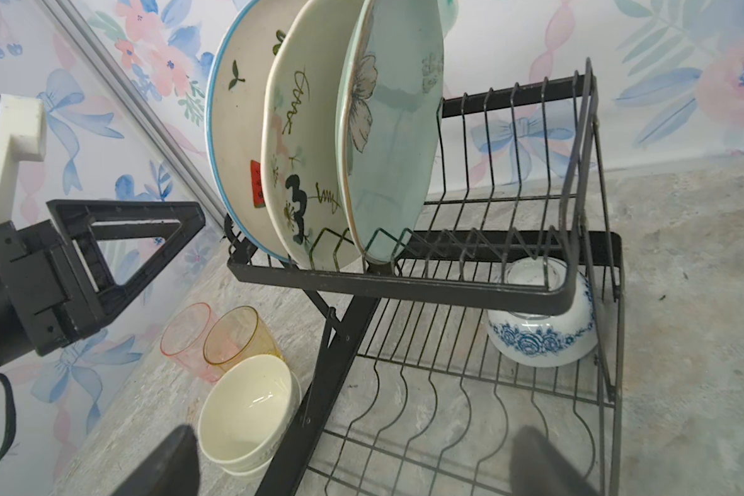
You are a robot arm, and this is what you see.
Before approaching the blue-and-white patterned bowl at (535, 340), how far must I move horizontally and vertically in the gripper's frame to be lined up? 6.9 inches to the right and 7.8 inches down.
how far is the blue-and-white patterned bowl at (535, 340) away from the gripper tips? About 14.2 inches.
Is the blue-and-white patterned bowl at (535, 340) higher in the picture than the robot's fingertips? Yes.
